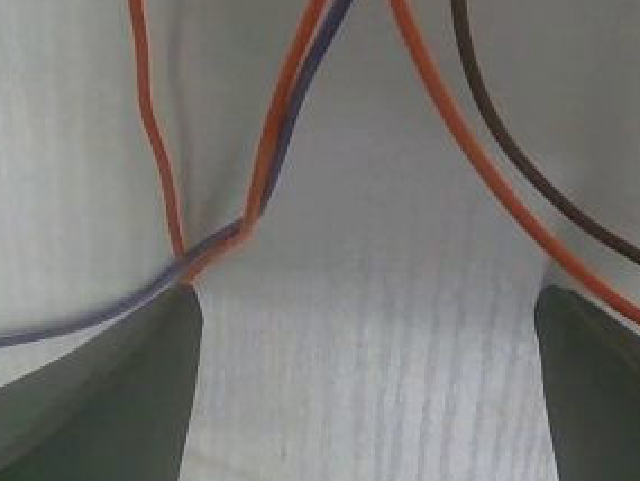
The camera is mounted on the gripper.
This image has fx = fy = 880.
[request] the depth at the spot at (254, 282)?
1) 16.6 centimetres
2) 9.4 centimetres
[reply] 1) 16.6 centimetres
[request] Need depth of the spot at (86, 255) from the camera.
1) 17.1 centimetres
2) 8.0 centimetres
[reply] 1) 17.1 centimetres
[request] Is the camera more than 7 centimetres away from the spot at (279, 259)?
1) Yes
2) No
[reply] 1) Yes
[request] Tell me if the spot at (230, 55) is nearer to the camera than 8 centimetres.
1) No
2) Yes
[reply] 1) No
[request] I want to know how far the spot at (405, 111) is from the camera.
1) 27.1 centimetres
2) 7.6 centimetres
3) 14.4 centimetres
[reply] 3) 14.4 centimetres
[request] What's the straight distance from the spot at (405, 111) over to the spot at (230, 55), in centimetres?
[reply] 3.0 centimetres.
